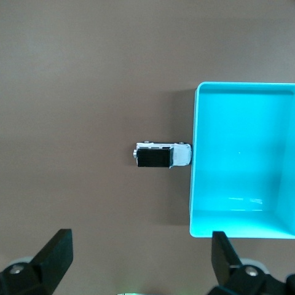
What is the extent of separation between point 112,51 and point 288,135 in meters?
0.443

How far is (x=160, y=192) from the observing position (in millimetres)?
590

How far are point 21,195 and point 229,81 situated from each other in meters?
0.574

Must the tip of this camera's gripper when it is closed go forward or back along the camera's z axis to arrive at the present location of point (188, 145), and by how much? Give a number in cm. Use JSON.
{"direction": "forward", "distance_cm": 37.0}

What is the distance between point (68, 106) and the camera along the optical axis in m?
0.553

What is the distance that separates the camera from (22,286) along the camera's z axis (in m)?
0.098

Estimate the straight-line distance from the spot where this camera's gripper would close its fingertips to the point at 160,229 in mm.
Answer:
475

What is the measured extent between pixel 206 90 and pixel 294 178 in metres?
0.278

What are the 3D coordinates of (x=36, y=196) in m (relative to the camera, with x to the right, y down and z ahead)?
(-0.280, 0.123, 0.611)

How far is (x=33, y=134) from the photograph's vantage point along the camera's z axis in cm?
57.3

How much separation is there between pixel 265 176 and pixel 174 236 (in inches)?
10.86

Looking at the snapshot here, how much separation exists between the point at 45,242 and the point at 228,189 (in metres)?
0.498

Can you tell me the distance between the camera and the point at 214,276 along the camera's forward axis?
0.636 metres

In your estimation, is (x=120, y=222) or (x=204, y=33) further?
(x=120, y=222)

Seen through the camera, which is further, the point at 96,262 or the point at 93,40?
the point at 96,262

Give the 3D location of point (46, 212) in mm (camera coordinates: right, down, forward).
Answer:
(-257, 166, 620)

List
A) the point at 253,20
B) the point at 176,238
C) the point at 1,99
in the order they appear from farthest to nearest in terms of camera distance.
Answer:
1. the point at 176,238
2. the point at 1,99
3. the point at 253,20

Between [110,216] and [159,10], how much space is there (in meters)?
0.491

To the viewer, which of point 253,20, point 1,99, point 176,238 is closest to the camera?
point 253,20

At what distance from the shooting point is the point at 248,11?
483 millimetres

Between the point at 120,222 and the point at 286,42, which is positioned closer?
the point at 286,42

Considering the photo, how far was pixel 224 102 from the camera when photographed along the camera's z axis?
20.84 inches

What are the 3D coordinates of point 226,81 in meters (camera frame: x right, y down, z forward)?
(0.176, -0.146, 0.518)

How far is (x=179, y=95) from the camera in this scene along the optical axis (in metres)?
0.532

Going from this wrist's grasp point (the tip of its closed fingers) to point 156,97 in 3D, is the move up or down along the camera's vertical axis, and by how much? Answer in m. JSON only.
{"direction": "up", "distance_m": 0.172}

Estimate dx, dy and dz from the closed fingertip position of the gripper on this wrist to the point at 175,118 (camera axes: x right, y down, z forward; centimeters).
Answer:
(6.7, -12.6, 38.2)

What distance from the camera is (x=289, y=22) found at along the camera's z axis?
0.482 m
